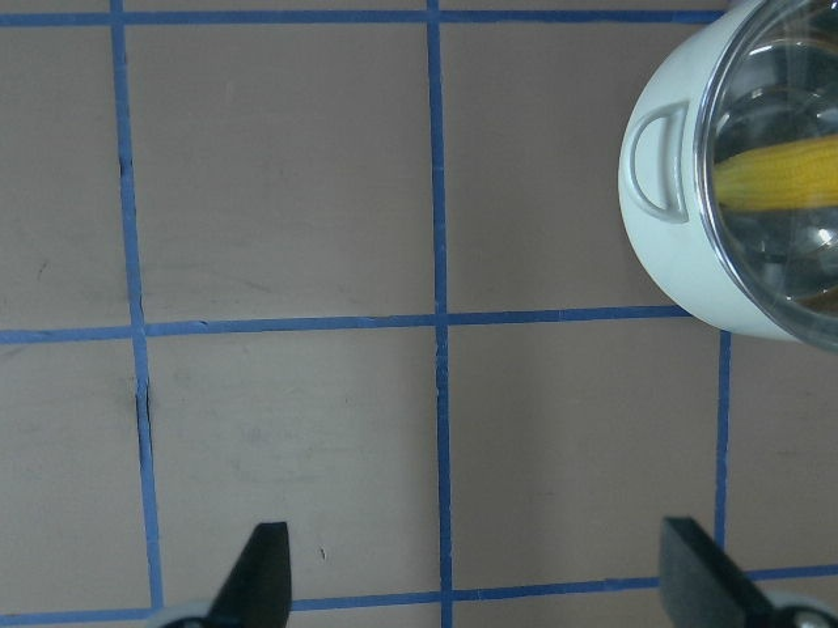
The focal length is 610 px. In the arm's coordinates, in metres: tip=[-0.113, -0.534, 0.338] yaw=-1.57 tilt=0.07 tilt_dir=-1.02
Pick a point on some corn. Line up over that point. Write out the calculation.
Corn: at (792, 175)
Where the gripper would land: (415, 357)
Gap right in the picture ≈ 0.253 m
Gap up in the picture ≈ 0.133 m
Picture right, in the arm's axes = (cos(yaw), sin(yaw)) = (cos(-1.57), sin(-1.57)) = (0.001, -1.000)
Picture up, in the arm's axes = (-sin(yaw), cos(yaw)) = (1.000, 0.001)
Move = gap right × picture right + gap up × picture up = 0.253 × (0.001, -1.000) + 0.133 × (1.000, 0.001) = (0.133, -0.253) m
New position = tip + move = (-0.113, -0.534) + (0.133, -0.253) = (0.020, -0.787) m
Distance to move = √(0.133² + (-0.253)²) = 0.286 m
Lined up before moving (within 0.02 m)? 0.286 ≥ 0.02, so no
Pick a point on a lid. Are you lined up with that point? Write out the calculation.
Lid: at (766, 140)
Where the gripper would land: (415, 357)
Gap right in the picture ≈ 0.265 m
Gap up in the picture ≈ 0.168 m
Picture right, in the arm's axes = (cos(yaw), sin(yaw)) = (cos(-1.57), sin(-1.57)) = (0.001, -1.000)
Picture up, in the arm's axes = (-sin(yaw), cos(yaw)) = (1.000, 0.001)
Move = gap right × picture right + gap up × picture up = 0.265 × (0.001, -1.000) + 0.168 × (1.000, 0.001) = (0.168, -0.265) m
New position = tip + move = (-0.113, -0.534) + (0.168, -0.265) = (0.055, -0.799) m
Distance to move = √(0.168² + (-0.265)²) = 0.314 m
Lined up (within 0.02 m)? 0.314 ≥ 0.02, so no
